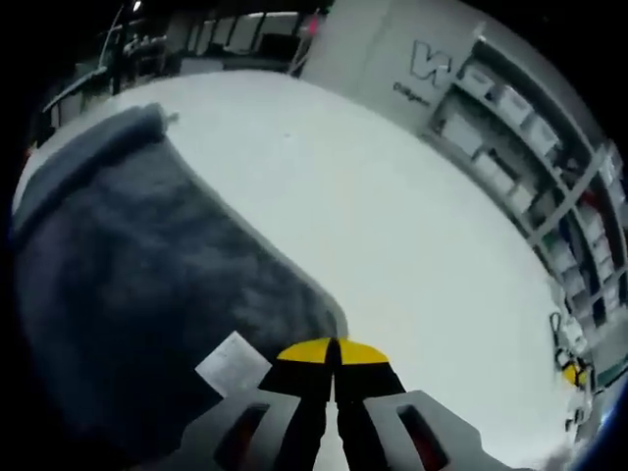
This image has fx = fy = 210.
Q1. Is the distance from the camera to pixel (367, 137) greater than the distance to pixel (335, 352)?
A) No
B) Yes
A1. B

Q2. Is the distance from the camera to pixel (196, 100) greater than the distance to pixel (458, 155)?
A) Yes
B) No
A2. B

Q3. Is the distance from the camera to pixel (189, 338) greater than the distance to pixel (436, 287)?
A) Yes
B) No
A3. B

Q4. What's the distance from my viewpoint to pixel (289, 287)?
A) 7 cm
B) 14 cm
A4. B

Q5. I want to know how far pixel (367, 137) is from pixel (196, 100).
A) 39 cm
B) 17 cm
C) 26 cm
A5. A

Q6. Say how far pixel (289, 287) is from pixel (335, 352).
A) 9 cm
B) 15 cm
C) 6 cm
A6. C

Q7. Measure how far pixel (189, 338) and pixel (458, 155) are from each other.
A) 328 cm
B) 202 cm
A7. B

